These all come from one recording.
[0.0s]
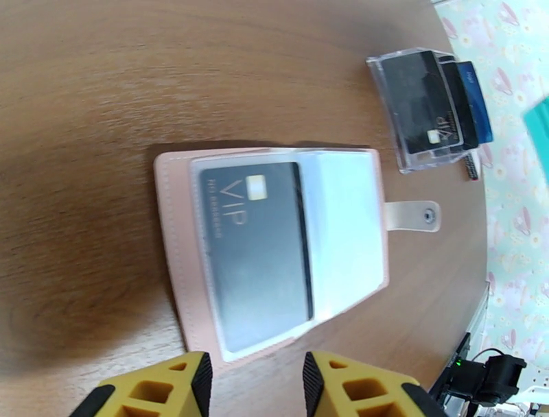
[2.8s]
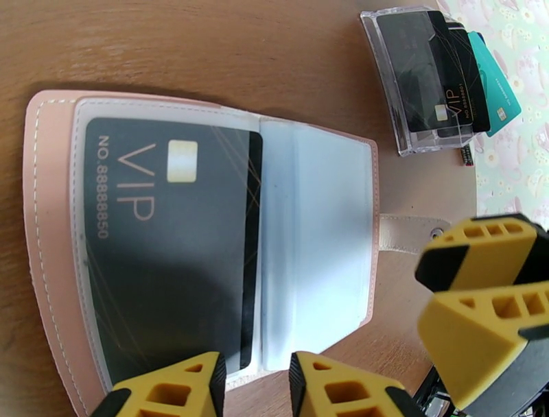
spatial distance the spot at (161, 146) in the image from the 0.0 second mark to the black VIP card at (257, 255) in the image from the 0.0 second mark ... 0.06 m.
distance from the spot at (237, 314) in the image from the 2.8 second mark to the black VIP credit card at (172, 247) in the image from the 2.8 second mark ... 0.03 m.
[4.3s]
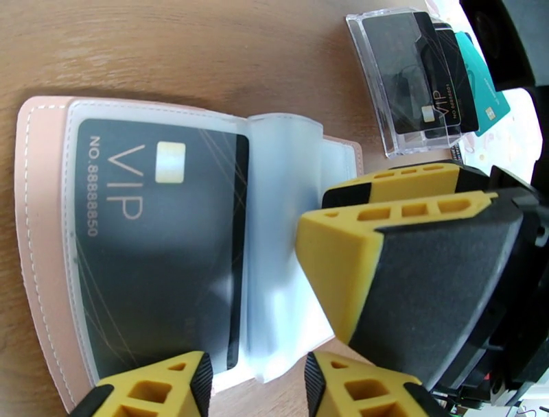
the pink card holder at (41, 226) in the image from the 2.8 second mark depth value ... 0.06 m.
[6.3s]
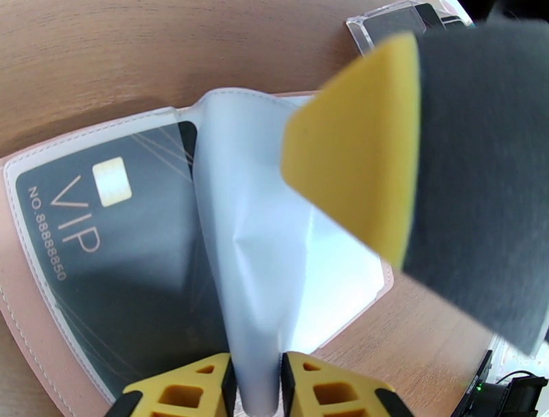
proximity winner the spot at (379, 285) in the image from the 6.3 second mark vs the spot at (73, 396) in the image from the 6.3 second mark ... The spot at (73, 396) in the image from the 6.3 second mark.
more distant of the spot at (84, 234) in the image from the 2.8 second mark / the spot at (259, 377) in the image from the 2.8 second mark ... The spot at (259, 377) in the image from the 2.8 second mark.
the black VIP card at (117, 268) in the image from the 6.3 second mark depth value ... 0.07 m.
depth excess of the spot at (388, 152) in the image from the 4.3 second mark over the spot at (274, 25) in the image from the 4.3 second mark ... 0.07 m.
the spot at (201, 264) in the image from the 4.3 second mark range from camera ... 0.09 m.
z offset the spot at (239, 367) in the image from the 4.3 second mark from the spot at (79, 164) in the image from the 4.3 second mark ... 0.04 m.
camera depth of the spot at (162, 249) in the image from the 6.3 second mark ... 0.07 m.
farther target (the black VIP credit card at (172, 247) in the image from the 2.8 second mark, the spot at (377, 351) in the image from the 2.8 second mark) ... The spot at (377, 351) in the image from the 2.8 second mark.
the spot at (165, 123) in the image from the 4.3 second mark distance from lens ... 0.08 m.
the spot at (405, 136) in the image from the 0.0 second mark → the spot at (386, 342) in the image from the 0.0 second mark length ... 0.18 m.
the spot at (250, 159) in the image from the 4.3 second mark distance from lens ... 0.10 m.
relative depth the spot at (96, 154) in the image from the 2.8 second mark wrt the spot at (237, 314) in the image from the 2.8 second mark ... -0.03 m.
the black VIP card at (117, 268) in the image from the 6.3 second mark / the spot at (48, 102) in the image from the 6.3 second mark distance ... 0.06 m.
